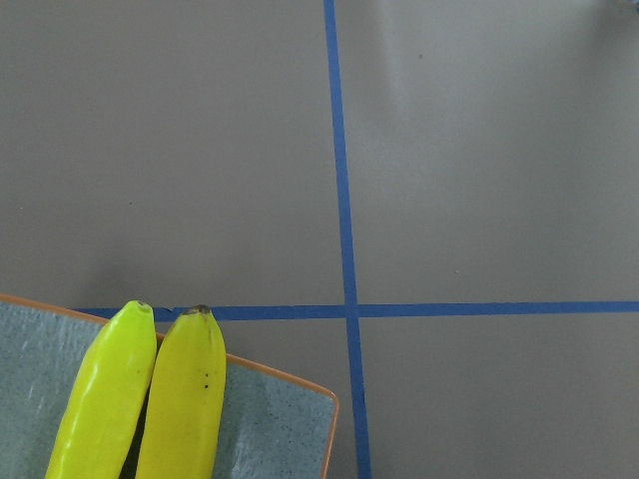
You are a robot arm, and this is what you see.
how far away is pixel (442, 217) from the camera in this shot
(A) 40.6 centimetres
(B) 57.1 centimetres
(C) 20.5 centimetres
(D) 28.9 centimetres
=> (A)
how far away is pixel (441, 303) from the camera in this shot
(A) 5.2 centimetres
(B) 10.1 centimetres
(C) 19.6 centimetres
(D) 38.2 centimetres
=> (D)
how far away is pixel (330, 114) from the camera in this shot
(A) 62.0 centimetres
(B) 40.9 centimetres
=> (B)
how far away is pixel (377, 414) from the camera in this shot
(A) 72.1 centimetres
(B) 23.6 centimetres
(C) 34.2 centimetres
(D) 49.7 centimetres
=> (C)
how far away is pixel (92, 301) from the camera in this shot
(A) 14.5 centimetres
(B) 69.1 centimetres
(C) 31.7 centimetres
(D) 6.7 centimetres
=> (C)
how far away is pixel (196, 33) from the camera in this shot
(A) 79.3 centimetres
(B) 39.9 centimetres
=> (B)
